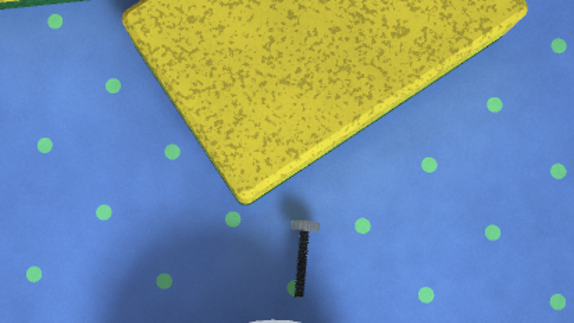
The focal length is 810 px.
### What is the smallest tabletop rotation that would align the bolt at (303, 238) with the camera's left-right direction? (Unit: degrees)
85

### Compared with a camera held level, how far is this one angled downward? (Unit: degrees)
82

